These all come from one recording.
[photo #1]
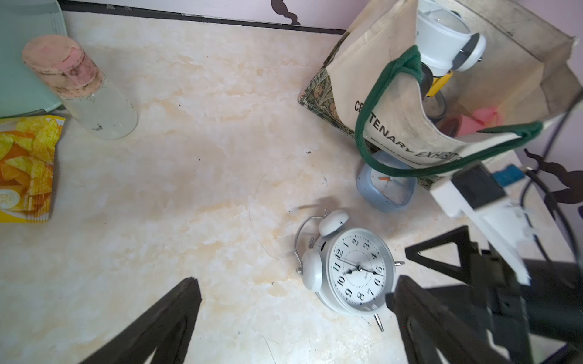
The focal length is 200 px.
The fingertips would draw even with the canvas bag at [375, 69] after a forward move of 9 in.
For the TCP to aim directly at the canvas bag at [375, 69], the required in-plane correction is 4 in to the right and 3 in up.
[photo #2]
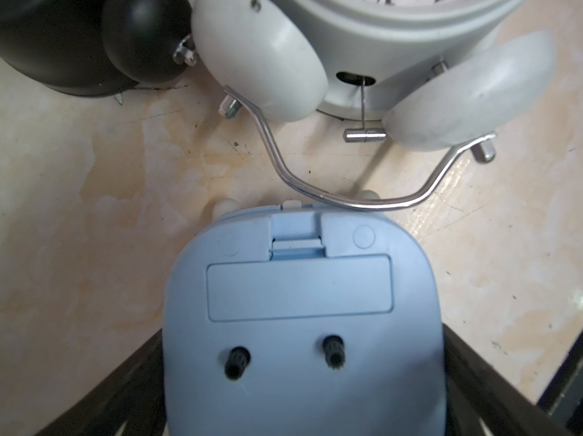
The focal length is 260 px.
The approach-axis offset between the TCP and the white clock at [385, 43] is 1 in.
